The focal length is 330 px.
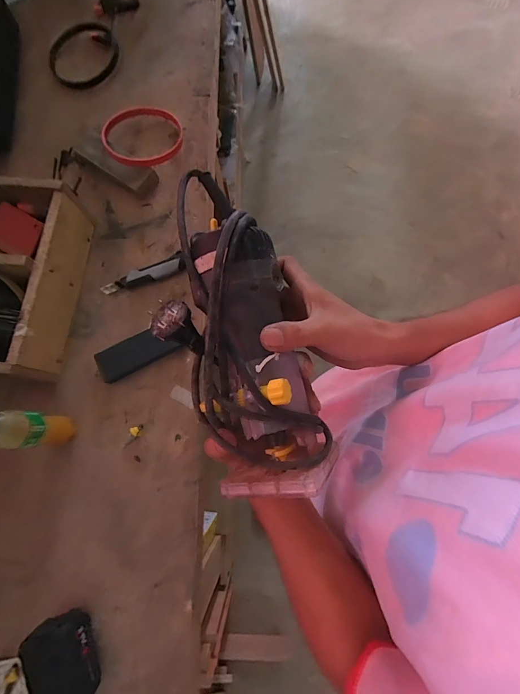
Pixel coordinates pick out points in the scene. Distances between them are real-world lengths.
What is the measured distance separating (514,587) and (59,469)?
63.6 centimetres

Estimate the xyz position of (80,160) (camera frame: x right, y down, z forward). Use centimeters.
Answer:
(-37.7, -39.0, 71.6)

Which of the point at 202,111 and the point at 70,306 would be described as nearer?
the point at 70,306

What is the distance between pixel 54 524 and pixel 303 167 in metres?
1.683

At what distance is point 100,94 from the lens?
0.740 m

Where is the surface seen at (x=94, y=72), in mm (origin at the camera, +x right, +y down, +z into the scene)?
(-356, -589, 740)

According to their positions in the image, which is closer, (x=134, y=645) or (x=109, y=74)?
(x=134, y=645)

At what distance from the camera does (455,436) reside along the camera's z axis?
24.6 cm

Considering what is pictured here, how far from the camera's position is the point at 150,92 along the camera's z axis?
73.7cm

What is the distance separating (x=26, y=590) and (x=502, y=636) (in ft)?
2.187

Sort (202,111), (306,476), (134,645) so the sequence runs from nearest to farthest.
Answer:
(306,476), (134,645), (202,111)

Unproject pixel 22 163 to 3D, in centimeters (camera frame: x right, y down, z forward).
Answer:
(-48.9, -37.7, 70.4)

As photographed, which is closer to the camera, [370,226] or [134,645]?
[134,645]

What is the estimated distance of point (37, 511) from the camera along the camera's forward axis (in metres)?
0.553

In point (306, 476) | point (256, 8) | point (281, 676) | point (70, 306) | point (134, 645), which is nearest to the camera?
point (306, 476)

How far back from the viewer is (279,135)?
1652mm

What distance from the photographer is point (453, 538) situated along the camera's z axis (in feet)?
0.630

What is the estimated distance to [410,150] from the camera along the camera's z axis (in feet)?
5.394

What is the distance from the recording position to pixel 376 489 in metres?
0.293

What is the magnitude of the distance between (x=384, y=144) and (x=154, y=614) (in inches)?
78.09

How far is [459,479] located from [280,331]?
158 mm

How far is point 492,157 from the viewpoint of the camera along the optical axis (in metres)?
1.612

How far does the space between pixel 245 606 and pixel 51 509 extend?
0.982 metres
